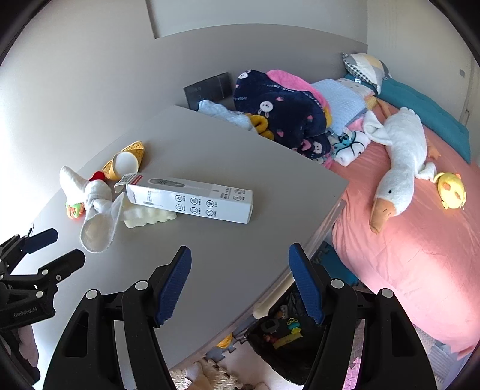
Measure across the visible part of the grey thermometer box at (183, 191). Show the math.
Actual size ≈ 3.6 cm
Edge pixels: (180, 212), (186, 179)
Apparent size = sqrt((186 - 180)^2 + (212 - 179)^2) = 34 px
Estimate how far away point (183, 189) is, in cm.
18.5
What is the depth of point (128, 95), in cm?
35.5
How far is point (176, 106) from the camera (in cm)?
45.3
